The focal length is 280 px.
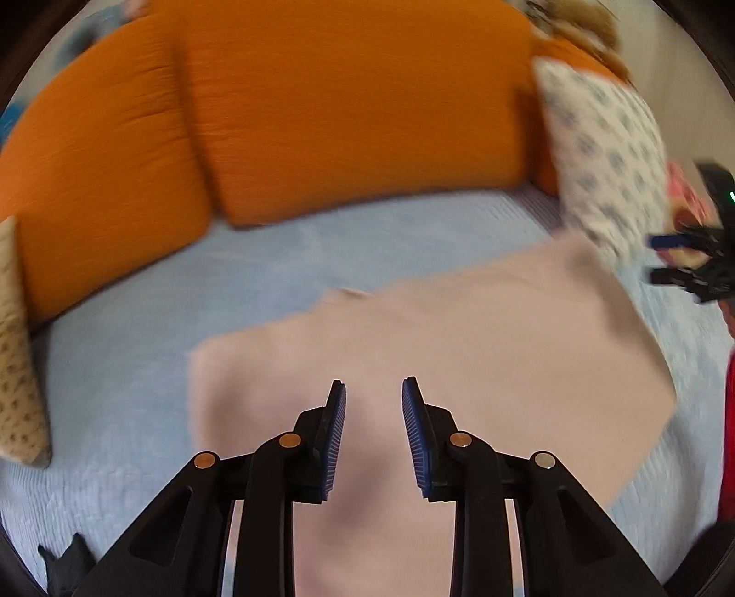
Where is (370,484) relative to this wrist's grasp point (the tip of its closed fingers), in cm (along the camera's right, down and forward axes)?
(0.1, 9.7, 6.4)

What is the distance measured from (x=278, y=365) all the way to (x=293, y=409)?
0.047 m

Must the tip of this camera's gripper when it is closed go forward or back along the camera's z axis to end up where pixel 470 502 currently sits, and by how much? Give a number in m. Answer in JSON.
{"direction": "back", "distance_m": 0.076}

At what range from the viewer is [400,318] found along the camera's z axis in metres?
0.288

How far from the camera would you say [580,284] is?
0.319 meters

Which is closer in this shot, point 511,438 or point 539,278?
point 511,438

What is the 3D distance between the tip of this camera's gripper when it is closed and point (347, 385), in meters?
0.125

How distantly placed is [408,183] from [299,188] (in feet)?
0.539

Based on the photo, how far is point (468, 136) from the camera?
0.356m

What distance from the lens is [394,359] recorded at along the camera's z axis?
0.266 m

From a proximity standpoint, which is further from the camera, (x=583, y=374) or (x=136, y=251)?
(x=136, y=251)

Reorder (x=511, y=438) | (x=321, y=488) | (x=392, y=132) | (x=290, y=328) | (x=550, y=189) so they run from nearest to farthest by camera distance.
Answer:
(x=321, y=488) < (x=511, y=438) < (x=290, y=328) < (x=392, y=132) < (x=550, y=189)

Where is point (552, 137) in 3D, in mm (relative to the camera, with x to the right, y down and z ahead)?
(299, -293, 319)

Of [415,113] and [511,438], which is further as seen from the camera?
[415,113]

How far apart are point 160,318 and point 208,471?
0.349 m

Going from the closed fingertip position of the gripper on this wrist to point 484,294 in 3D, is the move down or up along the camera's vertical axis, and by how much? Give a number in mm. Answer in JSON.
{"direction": "up", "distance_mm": 61}

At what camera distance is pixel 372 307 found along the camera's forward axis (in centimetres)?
29.3

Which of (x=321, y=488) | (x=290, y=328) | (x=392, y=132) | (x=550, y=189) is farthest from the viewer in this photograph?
(x=550, y=189)

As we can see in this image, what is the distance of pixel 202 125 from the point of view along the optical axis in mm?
262

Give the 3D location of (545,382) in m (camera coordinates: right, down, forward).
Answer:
(0.183, 0.068, 0.247)

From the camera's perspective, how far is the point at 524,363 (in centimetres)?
26.1

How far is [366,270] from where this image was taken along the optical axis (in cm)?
36.0

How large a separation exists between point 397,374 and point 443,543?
15.9 centimetres

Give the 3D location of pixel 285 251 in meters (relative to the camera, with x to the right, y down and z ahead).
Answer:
(-0.118, -0.092, 0.378)

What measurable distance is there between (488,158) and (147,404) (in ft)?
2.003

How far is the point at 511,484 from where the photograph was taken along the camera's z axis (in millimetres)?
64

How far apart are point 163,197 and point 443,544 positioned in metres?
0.505
